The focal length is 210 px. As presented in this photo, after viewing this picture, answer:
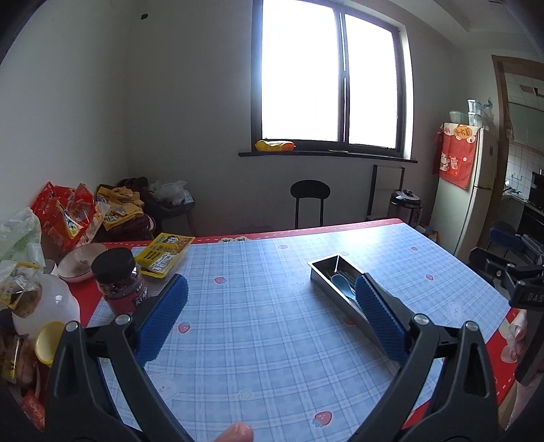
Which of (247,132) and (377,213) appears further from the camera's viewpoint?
(377,213)

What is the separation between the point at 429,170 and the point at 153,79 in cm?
244.0

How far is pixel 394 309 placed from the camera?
0.071 m

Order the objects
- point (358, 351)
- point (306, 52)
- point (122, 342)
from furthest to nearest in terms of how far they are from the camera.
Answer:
point (306, 52) > point (358, 351) > point (122, 342)

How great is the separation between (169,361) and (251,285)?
255mm

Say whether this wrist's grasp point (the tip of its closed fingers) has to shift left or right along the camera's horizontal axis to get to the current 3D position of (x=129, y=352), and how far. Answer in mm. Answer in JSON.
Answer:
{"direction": "left", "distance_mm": 47}

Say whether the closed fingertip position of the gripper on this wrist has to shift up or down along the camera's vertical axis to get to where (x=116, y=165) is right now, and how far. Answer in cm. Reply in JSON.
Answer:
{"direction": "up", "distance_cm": 34.7}

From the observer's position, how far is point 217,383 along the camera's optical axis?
237mm

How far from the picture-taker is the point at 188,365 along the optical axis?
261mm

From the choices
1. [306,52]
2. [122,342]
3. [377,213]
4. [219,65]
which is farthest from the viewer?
[377,213]

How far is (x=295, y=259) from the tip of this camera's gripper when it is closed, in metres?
0.447

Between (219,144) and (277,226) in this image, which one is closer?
(219,144)

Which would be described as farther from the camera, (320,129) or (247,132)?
(320,129)

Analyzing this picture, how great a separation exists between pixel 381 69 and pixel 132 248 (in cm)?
215.1

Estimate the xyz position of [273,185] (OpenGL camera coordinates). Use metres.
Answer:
(0.008, 0.218, -1.387)

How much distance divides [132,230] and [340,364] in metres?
0.841

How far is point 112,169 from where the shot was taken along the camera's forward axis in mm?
915

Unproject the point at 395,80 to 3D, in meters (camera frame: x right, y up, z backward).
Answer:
(1.149, 1.280, -1.371)

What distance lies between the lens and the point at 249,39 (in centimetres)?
99.7

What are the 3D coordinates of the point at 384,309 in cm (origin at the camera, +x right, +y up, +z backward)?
(4.8, -3.9, -7.4)

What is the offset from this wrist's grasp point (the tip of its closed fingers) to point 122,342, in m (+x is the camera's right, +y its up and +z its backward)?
(-0.052, -0.009, 0.081)

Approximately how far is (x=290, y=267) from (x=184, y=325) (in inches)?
11.87

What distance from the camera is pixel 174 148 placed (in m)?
1.167

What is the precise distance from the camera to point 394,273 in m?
0.480

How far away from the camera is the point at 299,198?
50.80 inches

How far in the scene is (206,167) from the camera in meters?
1.259

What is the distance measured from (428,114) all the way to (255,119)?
163.0 centimetres
